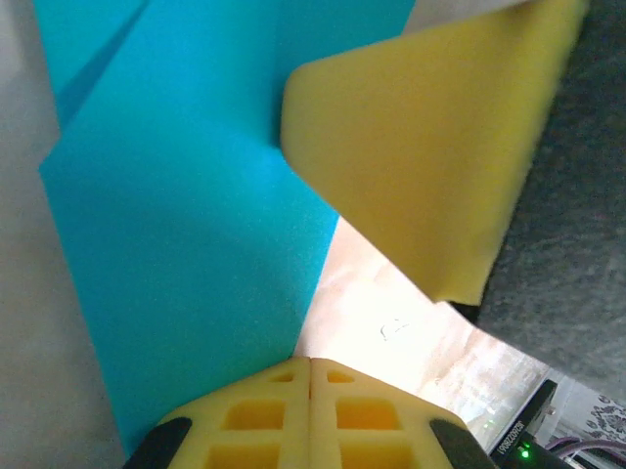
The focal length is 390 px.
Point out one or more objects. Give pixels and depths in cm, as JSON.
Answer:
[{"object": "paper", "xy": [186, 244], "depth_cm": 5.8}]

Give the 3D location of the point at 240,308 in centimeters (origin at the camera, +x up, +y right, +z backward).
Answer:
(-1.3, -1.2, -6.9)

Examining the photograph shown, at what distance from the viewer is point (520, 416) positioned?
35.2 centimetres

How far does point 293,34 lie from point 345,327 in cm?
7.1

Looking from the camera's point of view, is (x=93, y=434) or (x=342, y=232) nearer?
(x=93, y=434)

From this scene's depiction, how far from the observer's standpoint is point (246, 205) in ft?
0.205

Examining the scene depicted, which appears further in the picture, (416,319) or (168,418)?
(416,319)

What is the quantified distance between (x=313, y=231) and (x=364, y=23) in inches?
1.51

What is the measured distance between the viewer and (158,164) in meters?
0.051

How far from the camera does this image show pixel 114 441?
65 millimetres

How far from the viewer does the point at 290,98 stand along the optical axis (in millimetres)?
58

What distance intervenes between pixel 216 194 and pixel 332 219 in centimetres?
2.7

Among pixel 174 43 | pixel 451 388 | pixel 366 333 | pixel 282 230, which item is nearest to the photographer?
pixel 174 43

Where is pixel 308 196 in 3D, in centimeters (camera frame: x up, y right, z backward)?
(0.8, 0.0, -7.1)

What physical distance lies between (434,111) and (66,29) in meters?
0.040

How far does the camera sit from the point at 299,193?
0.229 ft

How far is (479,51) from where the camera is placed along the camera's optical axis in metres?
0.036

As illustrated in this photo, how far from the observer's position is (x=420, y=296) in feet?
0.411
